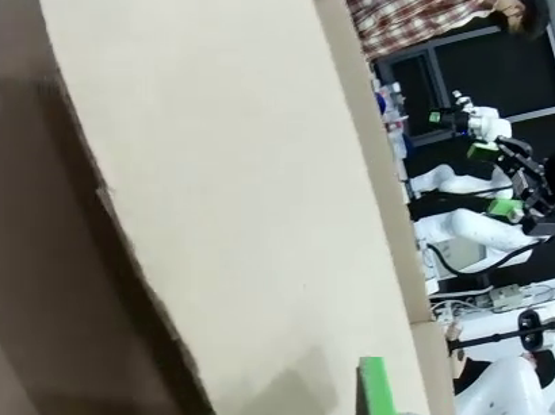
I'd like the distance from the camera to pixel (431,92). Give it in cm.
446.6 centimeters
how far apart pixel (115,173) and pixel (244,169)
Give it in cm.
4.6 centimeters
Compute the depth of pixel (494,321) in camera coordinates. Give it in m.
4.592 meters
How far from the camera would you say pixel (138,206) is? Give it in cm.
12.3 centimeters
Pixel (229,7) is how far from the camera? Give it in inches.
6.3 inches
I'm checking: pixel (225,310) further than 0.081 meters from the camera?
yep
